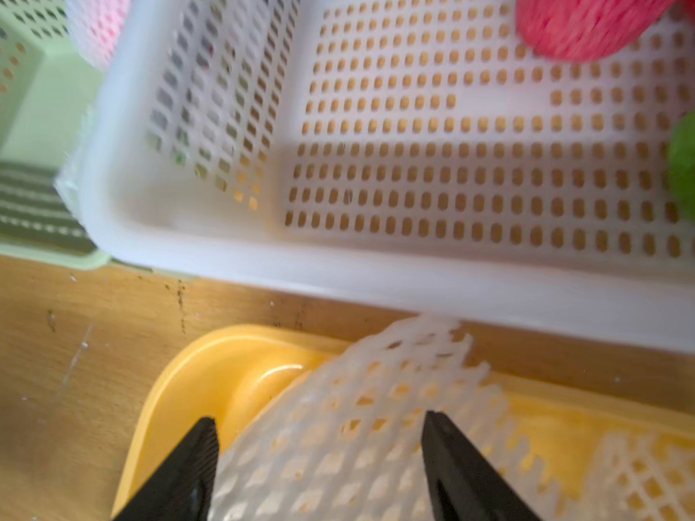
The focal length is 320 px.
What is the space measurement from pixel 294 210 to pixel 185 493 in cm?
15.8

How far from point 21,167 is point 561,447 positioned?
44.8cm

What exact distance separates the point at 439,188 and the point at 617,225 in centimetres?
8.7

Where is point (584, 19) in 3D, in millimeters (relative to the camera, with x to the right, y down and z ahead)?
(116, -112, 169)

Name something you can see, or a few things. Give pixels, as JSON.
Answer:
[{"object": "foam net", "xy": [420, 358]}]

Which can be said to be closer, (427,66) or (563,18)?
(563,18)

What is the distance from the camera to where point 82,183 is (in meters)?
0.12

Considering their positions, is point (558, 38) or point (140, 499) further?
point (558, 38)

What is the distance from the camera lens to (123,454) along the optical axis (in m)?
0.20

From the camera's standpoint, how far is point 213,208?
16.2cm

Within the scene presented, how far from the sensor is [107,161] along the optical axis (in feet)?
0.39

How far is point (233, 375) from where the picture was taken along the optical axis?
16.9cm

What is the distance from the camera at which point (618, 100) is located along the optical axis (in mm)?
190

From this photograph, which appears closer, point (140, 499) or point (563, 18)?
point (140, 499)

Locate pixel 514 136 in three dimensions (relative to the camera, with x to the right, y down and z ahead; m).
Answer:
(0.095, -0.068, 0.196)

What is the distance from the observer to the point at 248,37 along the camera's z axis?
0.620ft

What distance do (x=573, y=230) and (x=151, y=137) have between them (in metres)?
0.21

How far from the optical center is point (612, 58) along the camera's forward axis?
19.6cm
